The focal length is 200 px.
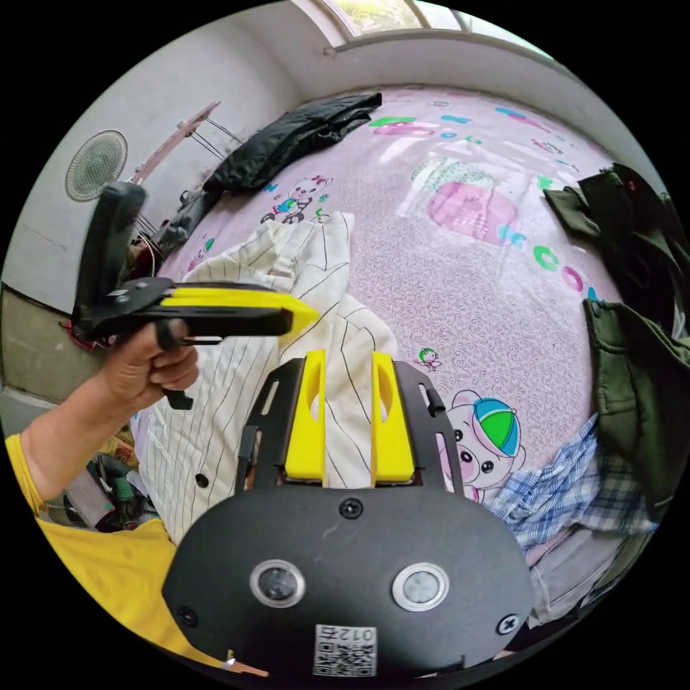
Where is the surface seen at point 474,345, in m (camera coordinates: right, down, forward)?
(0.109, -0.005, 0.151)

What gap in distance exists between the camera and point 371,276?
0.652 ft

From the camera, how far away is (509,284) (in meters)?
0.15

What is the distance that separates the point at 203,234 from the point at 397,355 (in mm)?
585

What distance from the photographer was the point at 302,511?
4.3cm

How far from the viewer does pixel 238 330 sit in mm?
116

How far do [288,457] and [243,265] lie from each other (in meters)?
0.27

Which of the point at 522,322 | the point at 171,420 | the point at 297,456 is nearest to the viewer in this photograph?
the point at 297,456

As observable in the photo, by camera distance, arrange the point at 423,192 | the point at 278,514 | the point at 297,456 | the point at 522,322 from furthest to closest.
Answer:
the point at 423,192 → the point at 522,322 → the point at 297,456 → the point at 278,514

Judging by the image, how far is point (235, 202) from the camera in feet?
1.27

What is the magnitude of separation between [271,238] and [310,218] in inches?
2.79

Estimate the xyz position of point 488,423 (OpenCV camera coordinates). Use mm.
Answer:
(116, 60, 134)

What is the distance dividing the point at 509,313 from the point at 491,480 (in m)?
0.15

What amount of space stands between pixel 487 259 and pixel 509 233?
0.181 ft

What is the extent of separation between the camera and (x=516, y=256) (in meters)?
0.15

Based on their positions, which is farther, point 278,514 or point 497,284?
point 497,284

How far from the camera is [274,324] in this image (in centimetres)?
12.3

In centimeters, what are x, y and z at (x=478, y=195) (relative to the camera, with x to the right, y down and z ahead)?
(17.1, -20.1, 17.9)

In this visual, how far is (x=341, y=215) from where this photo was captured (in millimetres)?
226

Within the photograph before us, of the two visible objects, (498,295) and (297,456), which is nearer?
(297,456)

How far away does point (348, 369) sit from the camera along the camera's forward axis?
0.582 feet

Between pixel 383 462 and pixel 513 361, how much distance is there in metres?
0.15

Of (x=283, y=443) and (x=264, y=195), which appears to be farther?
(x=264, y=195)
